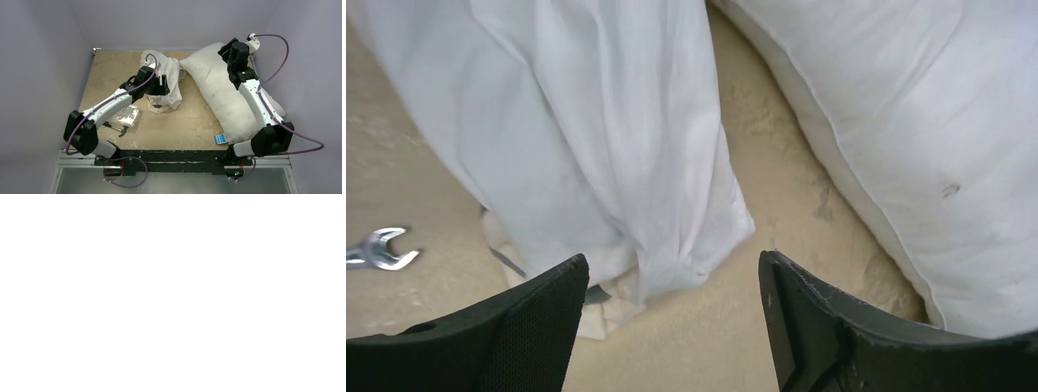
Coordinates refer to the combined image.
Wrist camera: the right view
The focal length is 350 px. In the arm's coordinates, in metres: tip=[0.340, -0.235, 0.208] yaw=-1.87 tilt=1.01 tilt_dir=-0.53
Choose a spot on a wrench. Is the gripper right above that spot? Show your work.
Wrench: pixel (379, 249)
Going straight down, the gripper lands at: (635, 252)
Offset right in the image ≈ -0.177 m
Offset up in the image ≈ 0.000 m
Image right, in the arm's axes = (cos(yaw), sin(yaw)) = (cos(-1.87), sin(-1.87)) = (-0.295, -0.956)
Image up, in the arm's axes = (-sin(yaw), cos(yaw)) = (0.956, -0.295)
Move = offset right × image right + offset up × image up = -0.177 × (-0.295, -0.956) + 0.000 × (0.956, -0.295) = (0.052, 0.169) m
New position = tip + move = (0.340, -0.235) + (0.052, 0.169) = (0.392, -0.066) m
Distance to move = √(0.052² + 0.169²) = 0.177 m
Lined up (within 0.02 m)? 0.177 ≥ 0.02, so no
